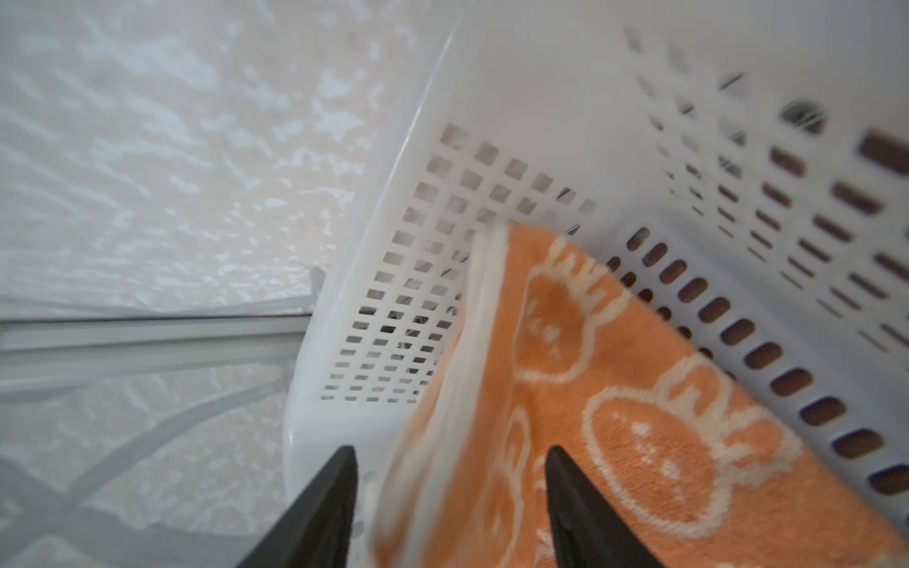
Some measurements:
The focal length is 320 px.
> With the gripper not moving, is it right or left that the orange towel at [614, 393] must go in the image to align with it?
left
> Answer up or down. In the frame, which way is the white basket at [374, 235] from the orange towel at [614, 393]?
up
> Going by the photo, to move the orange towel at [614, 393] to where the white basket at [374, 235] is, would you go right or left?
left
